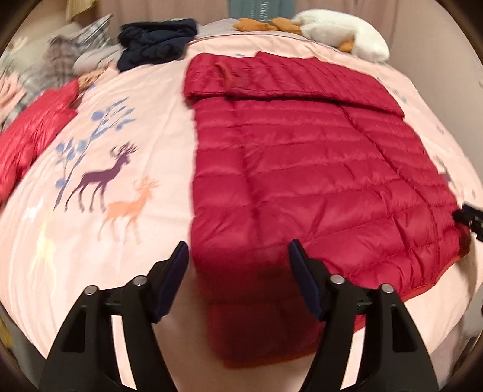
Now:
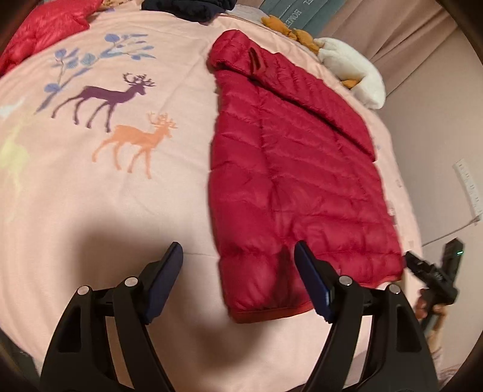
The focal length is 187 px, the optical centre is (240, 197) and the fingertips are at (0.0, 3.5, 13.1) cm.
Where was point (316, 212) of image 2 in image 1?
[314, 233]
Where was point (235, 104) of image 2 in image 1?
[207, 135]
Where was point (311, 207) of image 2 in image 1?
[307, 228]
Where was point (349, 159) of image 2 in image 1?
[368, 132]
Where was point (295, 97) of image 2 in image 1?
[279, 92]
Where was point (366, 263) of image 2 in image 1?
[410, 265]
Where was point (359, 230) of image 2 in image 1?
[393, 227]
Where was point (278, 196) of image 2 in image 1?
[260, 228]
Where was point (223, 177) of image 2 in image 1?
[196, 226]
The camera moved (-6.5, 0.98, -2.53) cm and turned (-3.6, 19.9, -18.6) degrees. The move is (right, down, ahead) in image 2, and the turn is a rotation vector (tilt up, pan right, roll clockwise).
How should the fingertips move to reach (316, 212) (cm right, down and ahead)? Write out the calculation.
Match in image 1: (314, 233)
Lens distortion: small
With the camera's turn undone = (314, 233) rotated by (3.6, -19.9, 18.6) degrees = (234, 229)
Shift in x = 234 - 316 = -82 px
Pixels from centre = 234 - 240 = -6 px
Depth = (focal length * move right - pixels from centre * move ahead) / shift = (187 * (-6.5) - (-6) * (-2.53)) / (-82) = (-1215.5 - 15.18) / (-82) = -1230.68 / (-82) = 15.0 cm
Right of the camera: about 6.5 cm
Down from the camera: about 1.3 cm
Offset = (right, down, depth) - fingertips = (6.5, 1.3, 15.0) - (0.0, 3.5, 13.1) = (6.5, -2.2, 1.9) cm
Between the fingers? no
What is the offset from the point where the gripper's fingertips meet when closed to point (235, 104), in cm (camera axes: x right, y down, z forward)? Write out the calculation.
Match in image 1: (207, 135)
Lens distortion: small
With the camera's turn undone = (207, 135) rotated by (3.6, -19.9, 18.6) degrees = (160, 94)
Shift in x = 160 - 235 = -75 px
Pixels from centre = 160 - 240 = -80 px
Depth = (focal length * move right - pixels from centre * move ahead) / shift = (187 * (-6.5) - (-80) * (-2.53)) / (-75) = (-1215.5 - 202.4) / (-75) = -1417.9 / (-75) = 18.9 cm
Right of the camera: about -0.5 cm
Down from the camera: about -10.3 cm
Offset = (right, down, depth) - fingertips = (-0.5, -10.3, 18.9) - (0.0, 3.5, 13.1) = (-0.5, -13.8, 5.8) cm
Between the fingers? no
